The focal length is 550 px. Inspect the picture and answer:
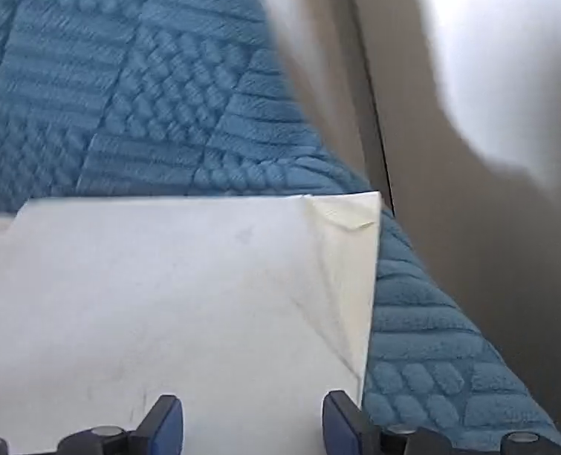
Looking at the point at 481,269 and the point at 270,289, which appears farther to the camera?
the point at 481,269

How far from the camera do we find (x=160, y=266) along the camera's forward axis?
0.765 feet

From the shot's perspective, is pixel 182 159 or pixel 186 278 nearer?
pixel 186 278

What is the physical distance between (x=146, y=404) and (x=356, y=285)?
8.8 centimetres

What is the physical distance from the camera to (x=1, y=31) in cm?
22.8

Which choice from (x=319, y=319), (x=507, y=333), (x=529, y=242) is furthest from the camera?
(x=507, y=333)

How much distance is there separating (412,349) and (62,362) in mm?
127

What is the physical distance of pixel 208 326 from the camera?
20.2 cm

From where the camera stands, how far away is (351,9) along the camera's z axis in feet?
1.298

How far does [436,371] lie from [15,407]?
0.148m

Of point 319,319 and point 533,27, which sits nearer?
point 319,319

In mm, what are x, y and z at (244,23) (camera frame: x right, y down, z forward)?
(-16, -98, 251)

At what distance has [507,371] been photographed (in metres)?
0.165

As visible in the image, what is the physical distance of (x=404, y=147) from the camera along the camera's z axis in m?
0.423

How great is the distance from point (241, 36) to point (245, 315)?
0.135 metres

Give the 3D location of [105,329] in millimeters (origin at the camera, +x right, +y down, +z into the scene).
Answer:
(-70, 41, 211)

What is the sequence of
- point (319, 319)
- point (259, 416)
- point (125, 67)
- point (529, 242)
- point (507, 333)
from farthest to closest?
point (507, 333)
point (529, 242)
point (125, 67)
point (319, 319)
point (259, 416)

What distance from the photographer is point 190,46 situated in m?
0.253

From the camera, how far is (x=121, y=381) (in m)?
0.176

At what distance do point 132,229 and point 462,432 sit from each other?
0.173 meters

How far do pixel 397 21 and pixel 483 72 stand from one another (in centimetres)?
8.9

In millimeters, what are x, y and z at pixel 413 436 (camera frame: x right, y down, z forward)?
(25, 37, 93)

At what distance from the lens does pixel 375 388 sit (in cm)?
17.1
